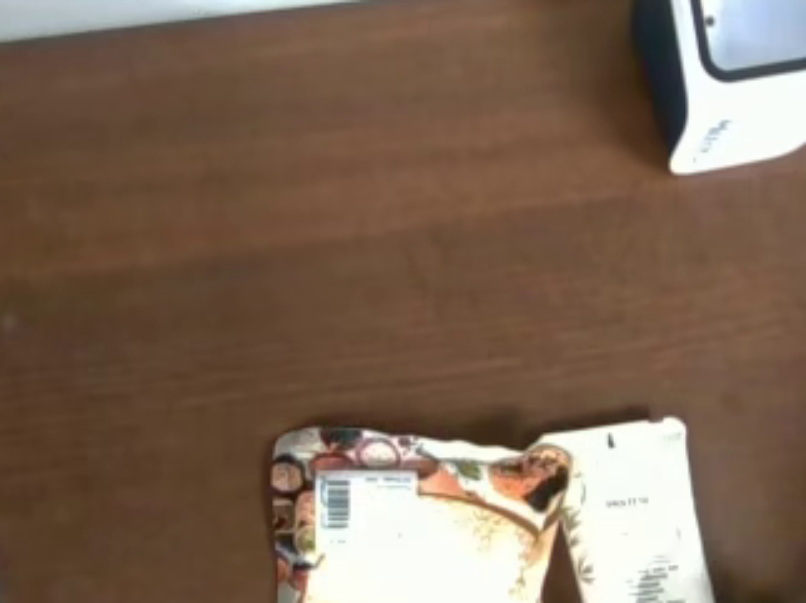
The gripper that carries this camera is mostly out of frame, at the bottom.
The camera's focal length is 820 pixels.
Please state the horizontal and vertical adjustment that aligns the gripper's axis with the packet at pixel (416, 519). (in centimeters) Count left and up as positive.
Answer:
(-0.2, -19.1)
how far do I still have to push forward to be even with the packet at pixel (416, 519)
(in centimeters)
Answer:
23.9
